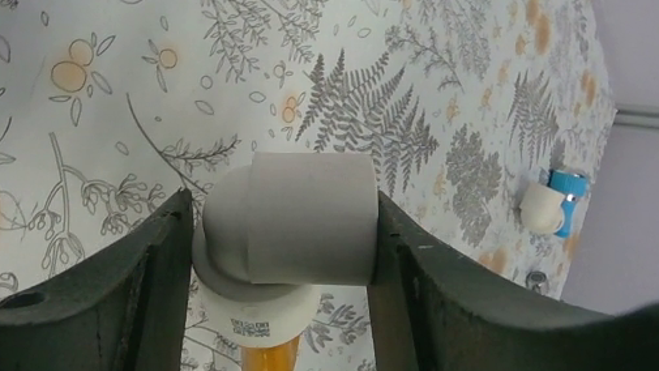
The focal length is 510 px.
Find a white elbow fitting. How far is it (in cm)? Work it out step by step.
Position in the image: (287, 226)
Edge pixels: (193, 249), (375, 251)
Size in pixels = √((375 - 193)² + (251 - 249)²) = 182 px
Physical size ≈ 4.7 cm
Distance from the camera = focal length · physical size / size in pixels = 510 · 4.7 / 182 = 13.2 cm
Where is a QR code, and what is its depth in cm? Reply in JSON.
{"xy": [247, 328], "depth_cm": 14.1}
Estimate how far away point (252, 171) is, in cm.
12.8
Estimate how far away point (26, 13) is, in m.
0.173
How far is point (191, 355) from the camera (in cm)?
24.7
